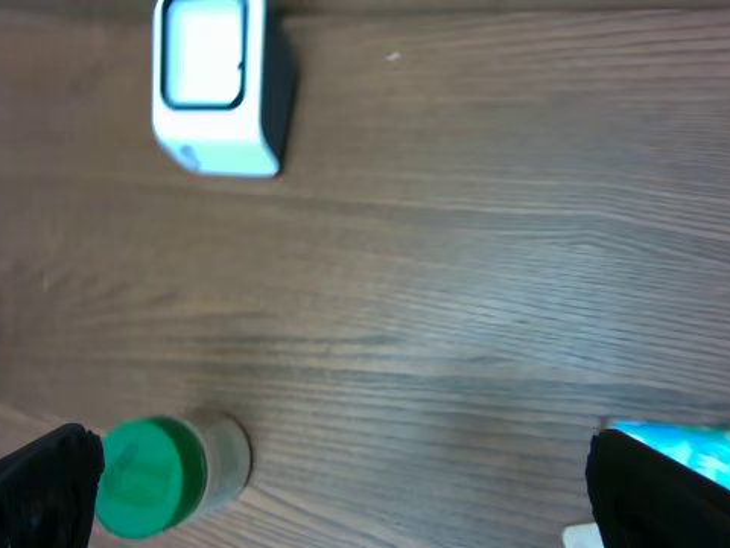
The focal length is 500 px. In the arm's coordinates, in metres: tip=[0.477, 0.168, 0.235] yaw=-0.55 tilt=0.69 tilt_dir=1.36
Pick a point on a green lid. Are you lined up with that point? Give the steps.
Green lid: at (152, 480)
Spot straight below the gripper: (451, 401)
Gap right in the picture ≈ -0.162 m
Gap up in the picture ≈ -0.044 m
Picture right, in the arm's axes = (cos(yaw), sin(yaw)) = (cos(-0.55), sin(-0.55)) = (0.853, -0.523)
Picture up, in the arm's axes = (-sin(yaw), cos(yaw)) = (0.523, 0.853)
Move = gap right · picture right + gap up · picture up = -0.162 · (0.853, -0.523) + (-0.044) · (0.523, 0.853) = (-0.161, 0.047) m
Goal = tip + move = (0.477, 0.168) + (-0.161, 0.047) = (0.316, 0.215) m
Length of the move = √((-0.161)² + 0.047²) = 0.168 m
Lined up (within 0.02 m)? 0.168 ≥ 0.02, so no
